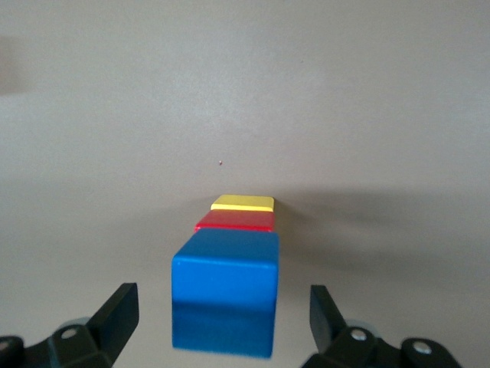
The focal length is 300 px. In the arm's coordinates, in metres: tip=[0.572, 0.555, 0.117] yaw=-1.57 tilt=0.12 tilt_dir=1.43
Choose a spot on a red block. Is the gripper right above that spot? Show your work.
Red block: pixel (233, 222)
Spot straight below the gripper: (227, 293)
Gap right in the image: about 0.001 m
Gap up in the image: about 0.036 m
Image right, in the arm's axes = (cos(yaw), sin(yaw)) = (cos(-1.57), sin(-1.57)) = (0.001, -1.000)
Image up, in the arm's axes = (-sin(yaw), cos(yaw)) = (1.000, 0.001)
Move = gap right * image right + gap up * image up = 0.001 * (0.001, -1.000) + 0.036 * (1.000, 0.001) = (0.036, -0.001) m
Goal = tip + move = (0.572, 0.555) + (0.036, -0.001) = (0.608, 0.554) m
Distance to move = sqrt(0.036^2 + (-0.001)^2) = 0.036 m
Lined up (within 0.02 m)? 0.036 >= 0.02, so no
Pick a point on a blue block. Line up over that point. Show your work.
Blue block: pixel (223, 264)
Spot straight below the gripper: (227, 293)
Gap right in the image: about 0.005 m
Gap up in the image: about 0.028 m
Image right, in the arm's axes = (cos(yaw), sin(yaw)) = (cos(-1.57), sin(-1.57)) = (0.001, -1.000)
Image up, in the arm's axes = (-sin(yaw), cos(yaw)) = (1.000, 0.001)
Move = gap right * image right + gap up * image up = 0.005 * (0.001, -1.000) + 0.028 * (1.000, 0.001) = (0.028, -0.005) m
Goal = tip + move = (0.572, 0.555) + (0.028, -0.005) = (0.600, 0.550) m
Distance to move = sqrt(0.028^2 + (-0.005)^2) = 0.028 m
Lined up before the move (within 0.02 m)? 0.028 >= 0.02, so no
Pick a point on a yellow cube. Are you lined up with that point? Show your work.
Yellow cube: pixel (243, 202)
Spot straight below the gripper: (227, 293)
Gap right in the image: about -0.002 m
Gap up in the image: about 0.036 m
Image right, in the arm's axes = (cos(yaw), sin(yaw)) = (cos(-1.57), sin(-1.57)) = (0.001, -1.000)
Image up, in the arm's axes = (-sin(yaw), cos(yaw)) = (1.000, 0.001)
Move = gap right * image right + gap up * image up = -0.002 * (0.001, -1.000) + 0.036 * (1.000, 0.001) = (0.036, 0.002) m
Goal = tip + move = (0.572, 0.555) + (0.036, 0.002) = (0.608, 0.557) m
Distance to move = sqrt(0.036^2 + 0.002^2) = 0.036 m
Lined up (within 0.02 m)? 0.036 >= 0.02, so no
